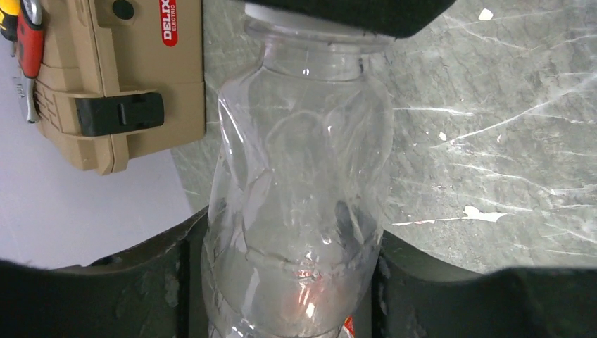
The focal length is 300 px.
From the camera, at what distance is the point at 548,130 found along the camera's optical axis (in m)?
0.24

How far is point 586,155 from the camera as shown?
230mm

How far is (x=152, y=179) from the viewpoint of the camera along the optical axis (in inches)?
25.79

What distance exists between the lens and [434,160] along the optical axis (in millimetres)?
306

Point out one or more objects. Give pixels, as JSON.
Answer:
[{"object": "clear bottle", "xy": [303, 169]}]

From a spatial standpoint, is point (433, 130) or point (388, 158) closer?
point (433, 130)

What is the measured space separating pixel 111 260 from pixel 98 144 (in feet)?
1.34

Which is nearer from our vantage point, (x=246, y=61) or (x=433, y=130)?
(x=433, y=130)

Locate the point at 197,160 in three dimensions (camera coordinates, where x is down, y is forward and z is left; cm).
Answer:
(-2.0, 61.7, 20.3)

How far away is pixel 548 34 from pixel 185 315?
298 millimetres

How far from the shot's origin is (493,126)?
26.5 cm

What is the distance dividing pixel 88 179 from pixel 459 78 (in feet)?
2.08

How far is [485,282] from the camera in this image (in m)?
0.04

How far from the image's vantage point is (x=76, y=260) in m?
0.54

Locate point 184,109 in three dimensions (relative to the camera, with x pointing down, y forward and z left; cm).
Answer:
(-10.2, 50.5, 18.8)

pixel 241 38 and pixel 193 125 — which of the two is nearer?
pixel 241 38

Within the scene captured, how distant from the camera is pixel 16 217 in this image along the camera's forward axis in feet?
1.64

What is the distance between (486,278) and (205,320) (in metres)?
0.10
